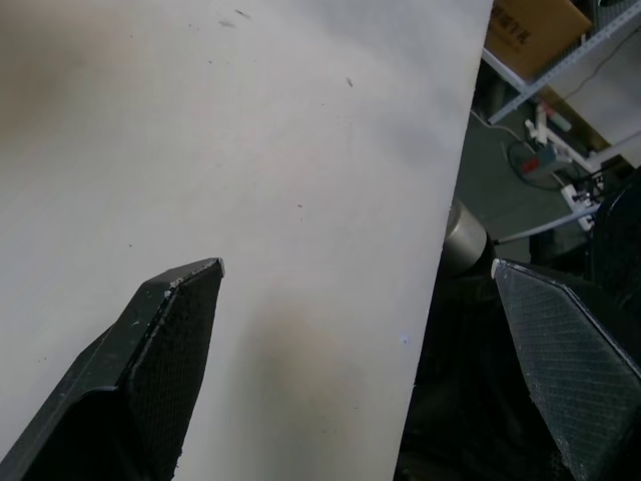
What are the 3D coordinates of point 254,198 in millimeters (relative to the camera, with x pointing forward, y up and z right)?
(147, 15, -25)

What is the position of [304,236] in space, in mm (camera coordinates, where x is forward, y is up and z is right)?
(150, 1, -6)

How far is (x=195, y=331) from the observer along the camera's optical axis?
0.083m

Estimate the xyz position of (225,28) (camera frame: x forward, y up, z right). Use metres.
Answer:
(0.179, 0.097, -0.044)

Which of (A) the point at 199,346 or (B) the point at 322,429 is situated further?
(B) the point at 322,429

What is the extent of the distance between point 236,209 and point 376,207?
0.213 feet

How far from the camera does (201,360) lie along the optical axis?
0.086 m

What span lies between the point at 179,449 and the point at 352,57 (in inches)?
8.05

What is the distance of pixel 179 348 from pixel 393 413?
0.090m

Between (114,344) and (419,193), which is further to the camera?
(419,193)

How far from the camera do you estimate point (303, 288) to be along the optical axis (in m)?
0.139

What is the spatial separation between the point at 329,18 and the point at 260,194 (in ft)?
0.432

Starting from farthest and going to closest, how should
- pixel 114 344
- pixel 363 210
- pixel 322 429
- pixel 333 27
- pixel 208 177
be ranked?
pixel 333 27
pixel 363 210
pixel 208 177
pixel 322 429
pixel 114 344

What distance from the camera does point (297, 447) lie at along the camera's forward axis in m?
0.111

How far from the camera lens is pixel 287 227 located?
0.148 meters

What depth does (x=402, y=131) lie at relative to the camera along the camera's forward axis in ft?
0.687

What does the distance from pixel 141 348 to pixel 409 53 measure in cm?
24.5

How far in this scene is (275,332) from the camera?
0.407ft

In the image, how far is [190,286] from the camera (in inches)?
3.05

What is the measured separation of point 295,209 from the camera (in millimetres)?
153

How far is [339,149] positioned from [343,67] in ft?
0.189

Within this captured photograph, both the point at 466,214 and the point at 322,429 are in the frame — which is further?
the point at 466,214

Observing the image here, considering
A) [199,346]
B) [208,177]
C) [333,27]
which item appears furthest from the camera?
[333,27]
